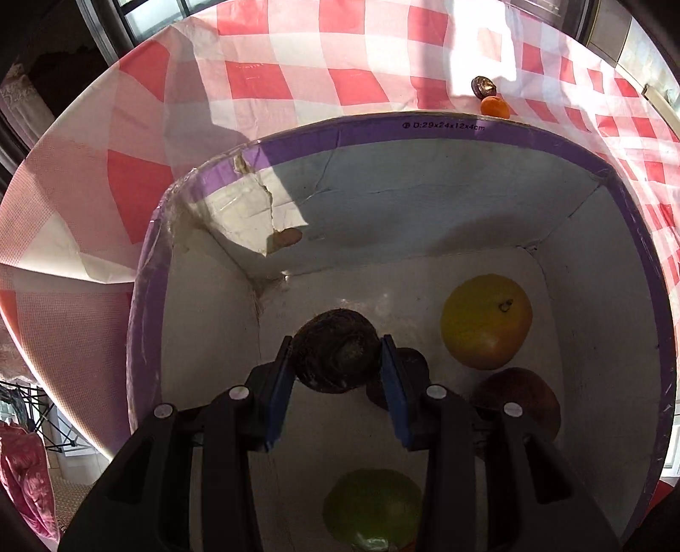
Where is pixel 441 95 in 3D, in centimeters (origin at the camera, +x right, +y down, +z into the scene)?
(13.7, -24.5, 26.6)

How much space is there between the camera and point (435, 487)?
4.2cm

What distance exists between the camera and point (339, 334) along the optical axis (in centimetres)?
10.3

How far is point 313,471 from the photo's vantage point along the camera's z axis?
0.478 feet

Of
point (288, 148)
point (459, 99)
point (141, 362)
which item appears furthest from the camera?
point (459, 99)

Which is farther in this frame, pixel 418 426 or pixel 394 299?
pixel 394 299

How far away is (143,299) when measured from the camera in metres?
0.070

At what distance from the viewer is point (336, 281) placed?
0.621ft

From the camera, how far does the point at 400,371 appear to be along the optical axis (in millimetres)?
87

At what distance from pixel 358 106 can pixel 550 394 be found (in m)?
0.294

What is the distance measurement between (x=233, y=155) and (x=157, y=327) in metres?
0.068

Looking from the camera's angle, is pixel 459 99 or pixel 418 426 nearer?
pixel 418 426

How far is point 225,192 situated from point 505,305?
5.70 inches

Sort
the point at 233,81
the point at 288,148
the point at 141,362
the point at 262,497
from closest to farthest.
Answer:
the point at 141,362 → the point at 288,148 → the point at 262,497 → the point at 233,81

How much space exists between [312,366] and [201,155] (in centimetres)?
15.7

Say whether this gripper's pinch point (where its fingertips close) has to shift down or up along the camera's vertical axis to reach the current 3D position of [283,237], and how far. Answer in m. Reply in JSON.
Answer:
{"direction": "up", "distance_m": 0.059}

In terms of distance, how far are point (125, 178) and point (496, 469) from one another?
188mm

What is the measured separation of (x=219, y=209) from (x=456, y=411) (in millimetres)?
118

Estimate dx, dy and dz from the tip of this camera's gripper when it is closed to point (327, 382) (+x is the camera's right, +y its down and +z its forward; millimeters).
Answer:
(-5, 7, -31)

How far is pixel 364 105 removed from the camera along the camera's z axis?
0.229m

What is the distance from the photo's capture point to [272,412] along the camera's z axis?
0.071 m

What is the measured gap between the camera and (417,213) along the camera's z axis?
147 mm

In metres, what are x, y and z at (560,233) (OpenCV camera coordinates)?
(0.172, -0.036, 0.146)

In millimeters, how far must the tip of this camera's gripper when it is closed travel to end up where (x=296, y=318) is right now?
60

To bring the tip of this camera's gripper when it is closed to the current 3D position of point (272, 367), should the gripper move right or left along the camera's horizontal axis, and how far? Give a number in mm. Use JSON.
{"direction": "left", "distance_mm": 25}

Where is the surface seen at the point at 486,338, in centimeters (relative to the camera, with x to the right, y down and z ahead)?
(7.9, 3.1, 12.1)
